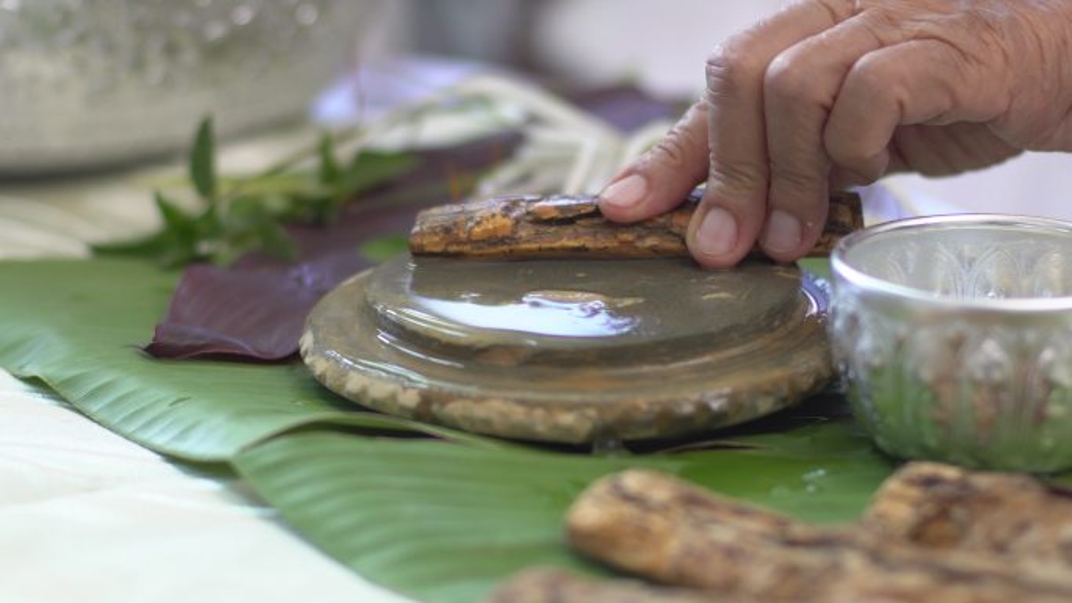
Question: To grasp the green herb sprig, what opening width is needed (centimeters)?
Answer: 6.0 centimetres.

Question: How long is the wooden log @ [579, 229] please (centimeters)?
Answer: 13.6 centimetres.

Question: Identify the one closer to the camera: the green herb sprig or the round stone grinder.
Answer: The round stone grinder.

